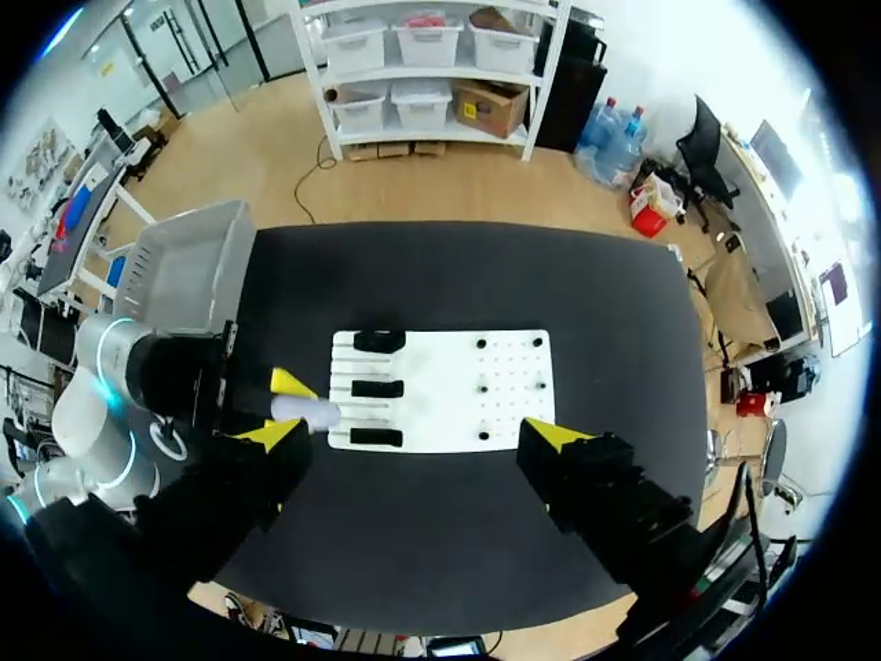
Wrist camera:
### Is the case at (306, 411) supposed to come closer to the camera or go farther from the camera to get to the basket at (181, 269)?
farther

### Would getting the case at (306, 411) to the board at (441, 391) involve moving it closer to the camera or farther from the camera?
farther

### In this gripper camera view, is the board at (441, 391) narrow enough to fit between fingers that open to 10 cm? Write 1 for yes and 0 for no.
0

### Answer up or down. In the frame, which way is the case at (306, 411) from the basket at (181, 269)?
down

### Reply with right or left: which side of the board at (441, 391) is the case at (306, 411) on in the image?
left

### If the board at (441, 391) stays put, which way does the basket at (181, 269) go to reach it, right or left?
right

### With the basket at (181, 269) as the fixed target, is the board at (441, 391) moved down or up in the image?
up

